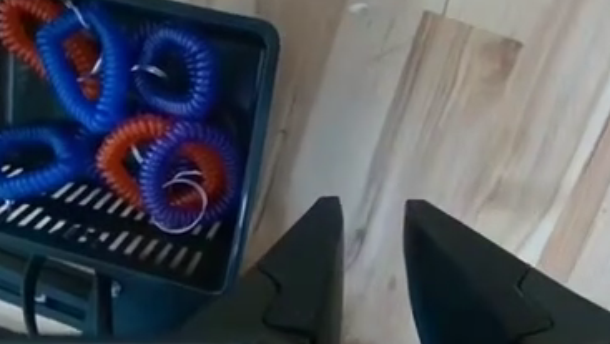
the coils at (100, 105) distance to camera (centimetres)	22
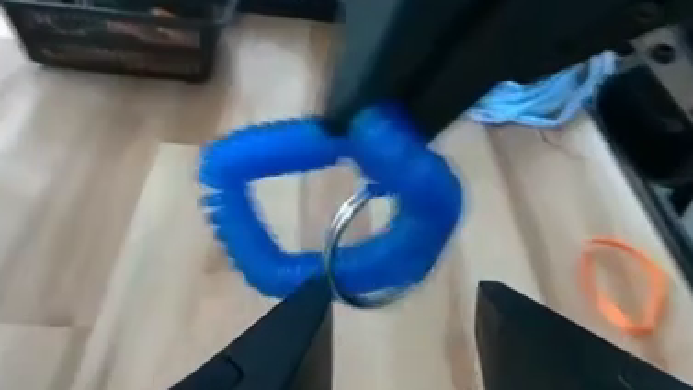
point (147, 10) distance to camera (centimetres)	50
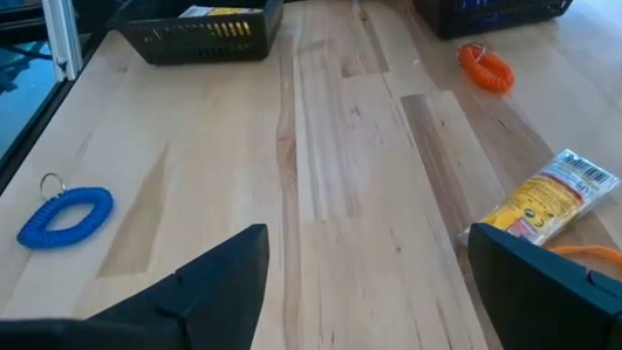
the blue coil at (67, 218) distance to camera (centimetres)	28
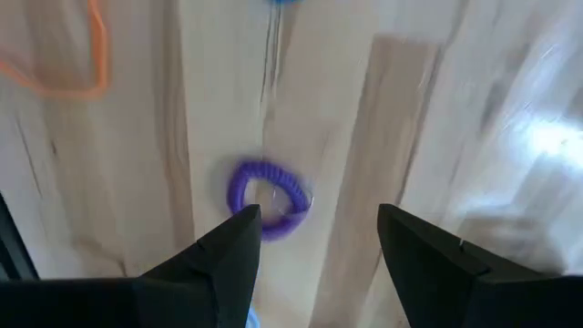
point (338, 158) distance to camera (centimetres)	17
